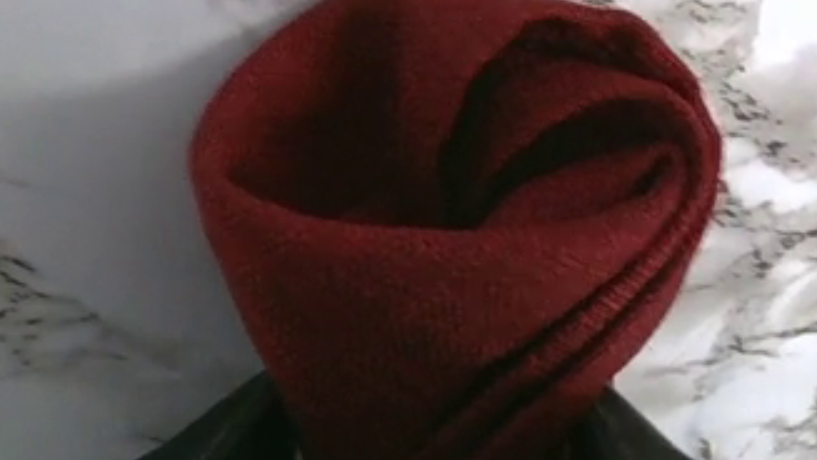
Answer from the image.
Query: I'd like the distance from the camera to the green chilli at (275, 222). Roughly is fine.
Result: Can't see any green chilli
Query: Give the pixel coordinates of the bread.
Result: No bread in view
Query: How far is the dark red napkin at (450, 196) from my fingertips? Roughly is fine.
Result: 3 centimetres
